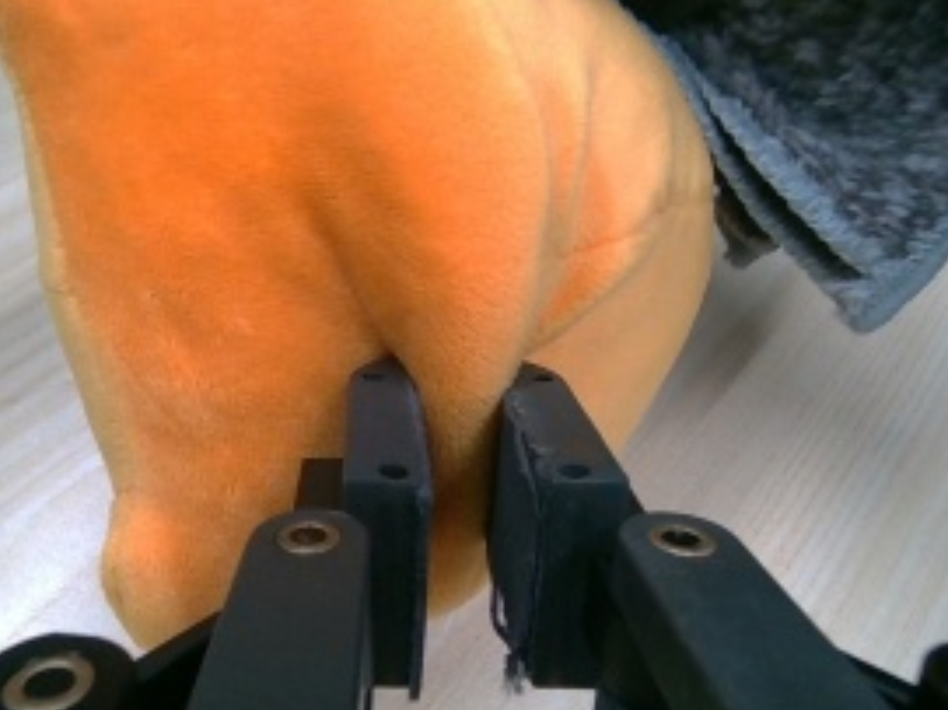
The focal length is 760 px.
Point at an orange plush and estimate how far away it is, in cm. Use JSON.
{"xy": [372, 159], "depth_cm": 8.8}
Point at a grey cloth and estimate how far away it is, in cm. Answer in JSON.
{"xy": [865, 71], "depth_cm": 13.6}
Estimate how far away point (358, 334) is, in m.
0.099
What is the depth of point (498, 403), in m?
0.096
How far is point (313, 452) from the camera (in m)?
0.102
